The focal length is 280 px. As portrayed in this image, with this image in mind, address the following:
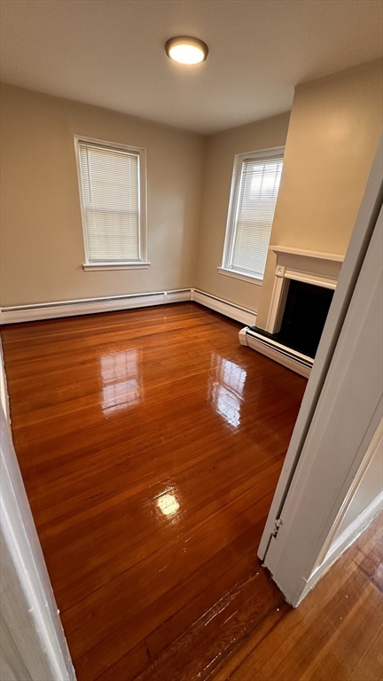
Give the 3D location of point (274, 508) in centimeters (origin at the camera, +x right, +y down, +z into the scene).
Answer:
(33, 66, 109)

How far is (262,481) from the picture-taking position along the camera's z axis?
1603 millimetres

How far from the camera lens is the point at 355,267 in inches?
25.6

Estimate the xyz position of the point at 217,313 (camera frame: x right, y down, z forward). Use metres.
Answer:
(0.40, -0.42, 4.25)

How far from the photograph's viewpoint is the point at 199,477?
160cm

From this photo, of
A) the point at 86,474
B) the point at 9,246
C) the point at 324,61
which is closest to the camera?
the point at 86,474

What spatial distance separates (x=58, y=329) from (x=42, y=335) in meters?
0.24

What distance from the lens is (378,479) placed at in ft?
3.78

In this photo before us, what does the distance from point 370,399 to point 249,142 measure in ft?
11.9

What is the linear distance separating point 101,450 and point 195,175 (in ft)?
12.7

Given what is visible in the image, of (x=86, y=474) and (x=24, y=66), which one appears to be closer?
(x=86, y=474)

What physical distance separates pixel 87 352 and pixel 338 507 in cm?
259

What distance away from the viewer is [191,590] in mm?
1124

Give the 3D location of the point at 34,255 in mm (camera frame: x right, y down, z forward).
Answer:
(-1858, -1000, 3266)

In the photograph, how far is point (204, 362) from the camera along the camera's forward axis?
2855 mm

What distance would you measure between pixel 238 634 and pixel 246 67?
3.35 metres

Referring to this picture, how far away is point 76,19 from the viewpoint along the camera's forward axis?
1.70 metres

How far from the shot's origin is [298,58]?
1.98 metres

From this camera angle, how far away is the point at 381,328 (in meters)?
0.63

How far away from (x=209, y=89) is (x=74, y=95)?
4.59 ft

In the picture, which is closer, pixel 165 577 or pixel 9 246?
pixel 165 577

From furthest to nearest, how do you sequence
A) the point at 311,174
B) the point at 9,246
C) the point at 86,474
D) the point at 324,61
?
the point at 9,246, the point at 311,174, the point at 324,61, the point at 86,474

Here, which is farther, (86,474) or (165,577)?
(86,474)
